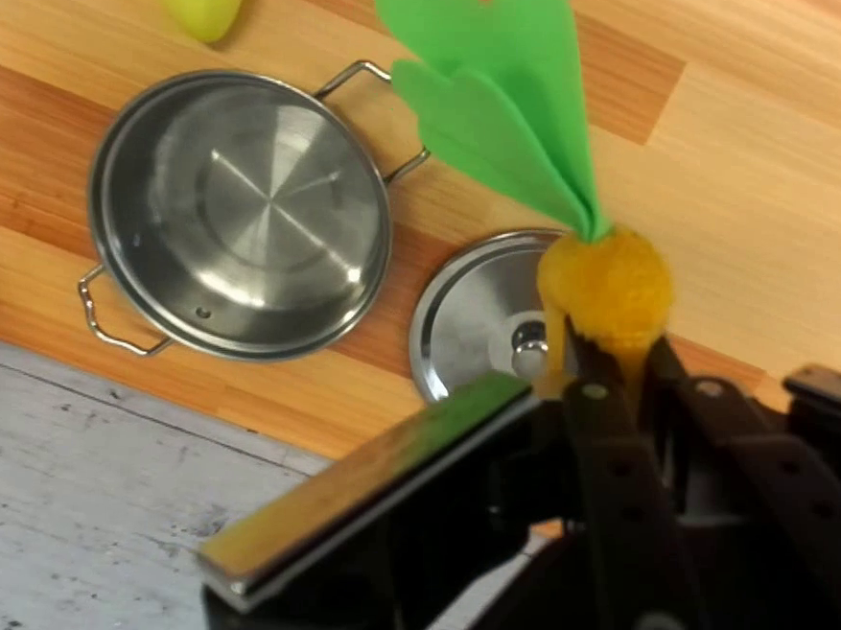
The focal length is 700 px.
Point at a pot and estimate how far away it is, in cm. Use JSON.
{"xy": [270, 198], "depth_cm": 26.0}
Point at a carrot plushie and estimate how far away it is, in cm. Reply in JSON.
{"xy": [611, 286], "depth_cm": 15.3}
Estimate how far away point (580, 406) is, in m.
0.119
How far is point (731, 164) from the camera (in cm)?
25.1
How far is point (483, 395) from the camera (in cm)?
12.4
